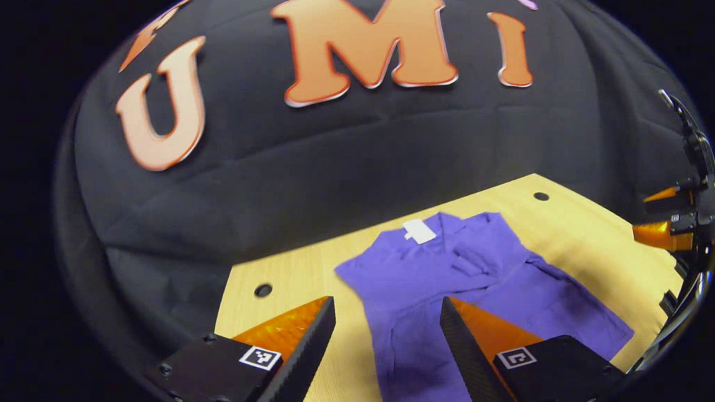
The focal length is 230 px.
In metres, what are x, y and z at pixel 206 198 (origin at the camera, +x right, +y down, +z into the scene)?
(-0.378, -0.014, 0.464)

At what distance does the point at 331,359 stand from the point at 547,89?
1.019 meters

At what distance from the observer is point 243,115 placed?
1.299ft

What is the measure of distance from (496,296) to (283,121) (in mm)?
562

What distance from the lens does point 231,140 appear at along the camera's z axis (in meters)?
0.416

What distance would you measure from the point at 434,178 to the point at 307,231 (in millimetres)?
386

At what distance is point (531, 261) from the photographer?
0.336 meters

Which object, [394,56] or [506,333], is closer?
[506,333]

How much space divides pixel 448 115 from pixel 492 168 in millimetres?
276

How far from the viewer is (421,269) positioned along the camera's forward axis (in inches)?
16.49

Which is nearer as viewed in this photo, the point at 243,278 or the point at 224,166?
the point at 224,166

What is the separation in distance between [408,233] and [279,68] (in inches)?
20.96

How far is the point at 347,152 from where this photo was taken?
0.498 m

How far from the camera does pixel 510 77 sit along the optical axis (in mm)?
428

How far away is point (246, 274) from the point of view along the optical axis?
55.0 cm

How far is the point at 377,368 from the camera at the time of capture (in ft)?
0.808

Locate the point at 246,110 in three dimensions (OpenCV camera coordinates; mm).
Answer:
(-236, -215, 392)

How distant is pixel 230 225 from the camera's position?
1.700ft

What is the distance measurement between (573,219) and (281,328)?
0.718m

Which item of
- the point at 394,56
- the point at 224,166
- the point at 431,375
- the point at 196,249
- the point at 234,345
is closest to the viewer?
the point at 234,345

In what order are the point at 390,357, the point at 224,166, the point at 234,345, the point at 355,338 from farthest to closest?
1. the point at 224,166
2. the point at 355,338
3. the point at 390,357
4. the point at 234,345

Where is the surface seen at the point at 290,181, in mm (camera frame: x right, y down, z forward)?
(-156, -52, 503)
